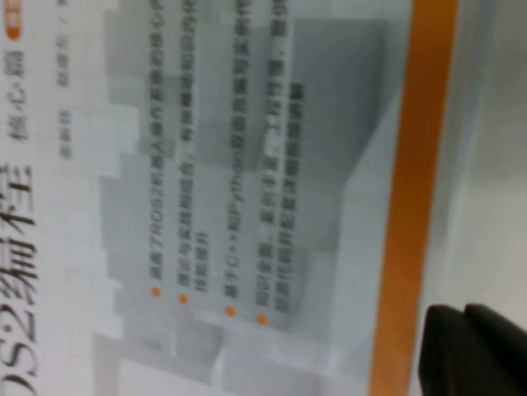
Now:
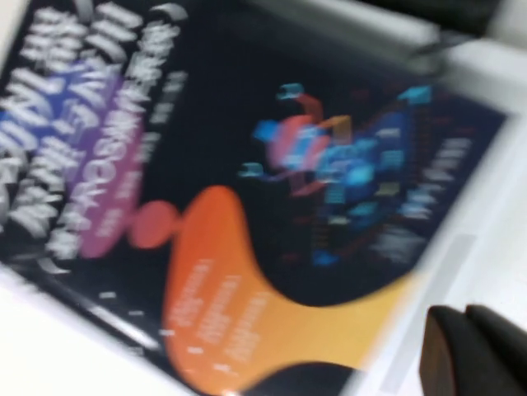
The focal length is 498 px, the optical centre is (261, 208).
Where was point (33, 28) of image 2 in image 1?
out of view
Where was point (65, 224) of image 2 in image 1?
out of view
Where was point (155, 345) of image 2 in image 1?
out of view
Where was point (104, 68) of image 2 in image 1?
out of view
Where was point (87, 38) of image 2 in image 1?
out of view
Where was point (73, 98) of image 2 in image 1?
out of view
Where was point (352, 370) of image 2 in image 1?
out of view
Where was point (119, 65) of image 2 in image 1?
out of view
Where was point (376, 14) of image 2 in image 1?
out of view
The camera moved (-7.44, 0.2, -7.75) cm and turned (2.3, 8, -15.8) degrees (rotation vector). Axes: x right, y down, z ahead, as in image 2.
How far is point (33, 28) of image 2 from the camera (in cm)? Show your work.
Match in image 1: out of view, so can't triangulate
Depth by eye ≈ 26.9 cm
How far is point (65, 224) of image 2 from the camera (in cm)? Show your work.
Match in image 1: out of view, so can't triangulate
Depth by eye ≈ 26.3 cm
